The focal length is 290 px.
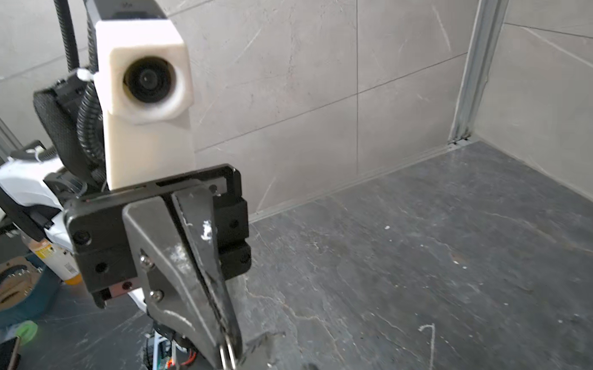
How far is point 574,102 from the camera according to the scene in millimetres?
643

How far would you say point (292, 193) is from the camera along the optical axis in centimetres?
80.9

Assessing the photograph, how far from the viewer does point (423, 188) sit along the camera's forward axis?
2.330ft

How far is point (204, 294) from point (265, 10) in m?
0.579

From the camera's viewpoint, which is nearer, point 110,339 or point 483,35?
point 110,339

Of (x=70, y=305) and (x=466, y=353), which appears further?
(x=70, y=305)

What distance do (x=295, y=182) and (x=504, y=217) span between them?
1.422 feet

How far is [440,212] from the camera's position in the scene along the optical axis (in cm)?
65.0

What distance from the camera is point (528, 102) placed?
2.361 feet

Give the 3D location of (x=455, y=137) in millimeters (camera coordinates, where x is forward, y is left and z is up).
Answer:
(887, -417, 114)

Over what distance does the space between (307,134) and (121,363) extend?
61.1 centimetres

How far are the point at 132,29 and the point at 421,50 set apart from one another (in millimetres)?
741

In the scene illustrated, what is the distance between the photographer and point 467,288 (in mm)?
515

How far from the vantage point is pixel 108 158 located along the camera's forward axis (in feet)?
0.439

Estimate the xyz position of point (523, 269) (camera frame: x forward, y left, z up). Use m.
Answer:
(0.533, -0.359, -0.134)

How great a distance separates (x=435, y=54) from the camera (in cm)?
74.9

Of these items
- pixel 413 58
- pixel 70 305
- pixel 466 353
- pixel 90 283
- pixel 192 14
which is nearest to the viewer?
pixel 90 283
